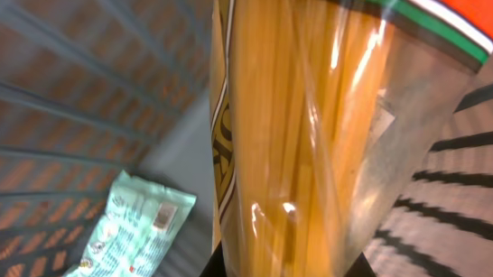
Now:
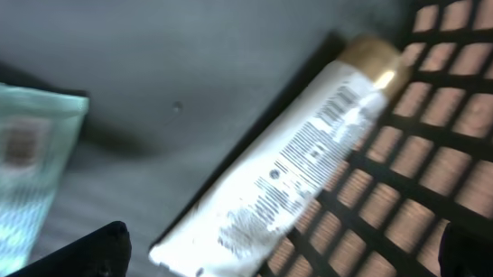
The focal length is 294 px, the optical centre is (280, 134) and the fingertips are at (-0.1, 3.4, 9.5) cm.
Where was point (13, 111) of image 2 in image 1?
[164, 200]
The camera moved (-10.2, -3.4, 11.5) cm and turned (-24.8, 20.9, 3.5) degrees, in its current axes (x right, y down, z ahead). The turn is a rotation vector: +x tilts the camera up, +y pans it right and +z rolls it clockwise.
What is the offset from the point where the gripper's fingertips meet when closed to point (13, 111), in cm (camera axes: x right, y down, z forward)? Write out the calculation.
Match in image 1: (164, 200)
Lens distortion: small
Corrected for the turn = (164, 200) rotated by (24.8, -20.9, -3.5) degrees = (14, 82)
Disparity in y = 82 - 111 = -29 px
Pixels from centre = 82 - 134 = -52 px
Depth = (focal length · move down - pixels from centre · move ahead) / disparity = (294 · (-3.4) - (-52) · 11.5) / (-29) = (-999.6 - (-598)) / (-29) = -401.6 / (-29) = 13.8 cm
Right of the camera ≈ -12.7 cm
Down from the camera ≈ -1.1 cm
From the fingertips = (right, down, depth) - fingertips = (-12.7, -1.1, 13.8) - (-0.1, 3.4, 9.5) = (-12.6, -4.5, 4.3) cm
Is that point where the fingertips would close? no
